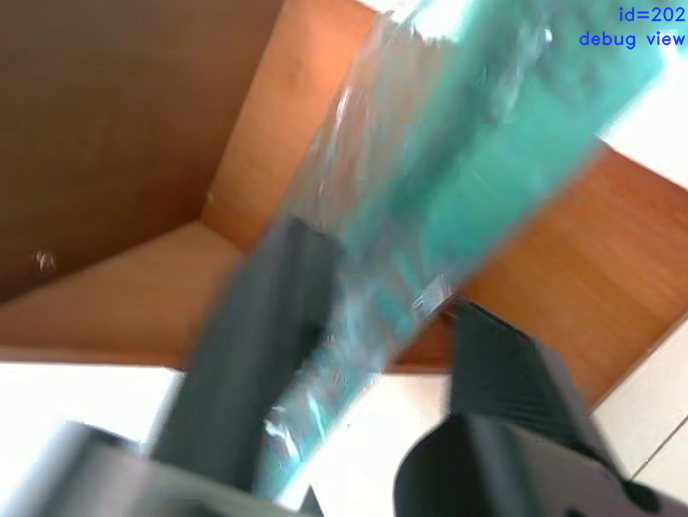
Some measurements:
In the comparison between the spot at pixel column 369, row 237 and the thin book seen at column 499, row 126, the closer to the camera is the thin book seen at column 499, row 126.
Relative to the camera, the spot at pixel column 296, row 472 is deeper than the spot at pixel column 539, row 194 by 80 millimeters.
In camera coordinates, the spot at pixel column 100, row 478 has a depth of 35 millimeters.
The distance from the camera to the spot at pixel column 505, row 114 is 64 millimeters.
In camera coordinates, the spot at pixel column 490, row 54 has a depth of 65 millimeters.
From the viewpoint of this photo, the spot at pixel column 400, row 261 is 81 millimeters away.
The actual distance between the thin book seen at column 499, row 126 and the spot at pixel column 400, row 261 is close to 28 millimeters.
